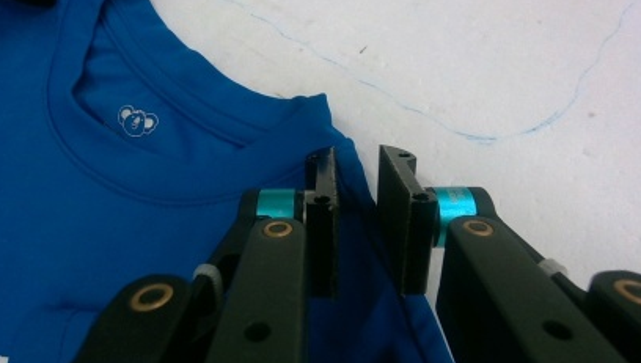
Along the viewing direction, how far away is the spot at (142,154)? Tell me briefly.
Looks like 11.5 centimetres.
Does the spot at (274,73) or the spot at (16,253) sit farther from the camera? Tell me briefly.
The spot at (274,73).
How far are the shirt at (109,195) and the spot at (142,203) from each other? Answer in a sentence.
That's roughly 1.2 centimetres.
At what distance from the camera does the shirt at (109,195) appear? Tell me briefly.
Somewhere near 10.8 centimetres.
